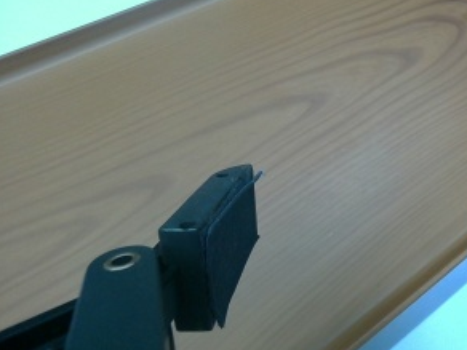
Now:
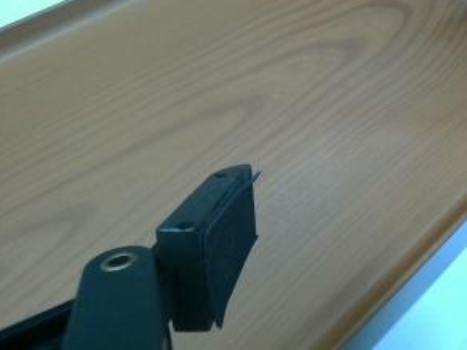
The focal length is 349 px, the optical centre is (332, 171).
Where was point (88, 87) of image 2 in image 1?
[170, 73]
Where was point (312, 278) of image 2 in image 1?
[365, 259]
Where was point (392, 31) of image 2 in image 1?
[447, 44]
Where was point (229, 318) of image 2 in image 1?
[288, 286]
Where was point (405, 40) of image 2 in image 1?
[459, 53]
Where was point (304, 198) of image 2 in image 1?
[360, 187]
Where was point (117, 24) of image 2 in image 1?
[196, 21]
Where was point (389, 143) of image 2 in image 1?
[440, 144]
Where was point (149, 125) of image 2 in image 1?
[222, 111]
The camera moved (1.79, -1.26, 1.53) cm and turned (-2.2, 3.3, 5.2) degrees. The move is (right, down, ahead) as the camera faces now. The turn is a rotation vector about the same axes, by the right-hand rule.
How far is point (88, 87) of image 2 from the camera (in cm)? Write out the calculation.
In image 1: (170, 73)
Lens distortion: small
Without the rotation = (170, 73) rotated by (2.2, -3.3, -5.2) degrees = (134, 72)
Shift in x = 134 - 88 = 46 px
Pixels from centre = 134 - 332 = -198 px
Depth = (focal length * move right - pixels from centre * move ahead) / shift = (349 * 1.79 - (-198) * 1.53) / 46 = (624.71 - (-302.94)) / 46 = 927.65 / 46 = 20.2 cm
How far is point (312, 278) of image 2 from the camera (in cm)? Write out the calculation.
In image 1: (365, 259)
Lens distortion: small
Without the rotation = (365, 259) rotated by (2.2, -3.3, -5.2) degrees = (352, 242)
Shift in x = 352 - 312 = 40 px
Pixels from centre = 352 - 332 = 20 px
Depth = (focal length * move right - pixels from centre * move ahead) / shift = (349 * 1.79 - 20 * 1.53) / 40 = (624.71 - 30.6) / 40 = 594.11 / 40 = 14.9 cm
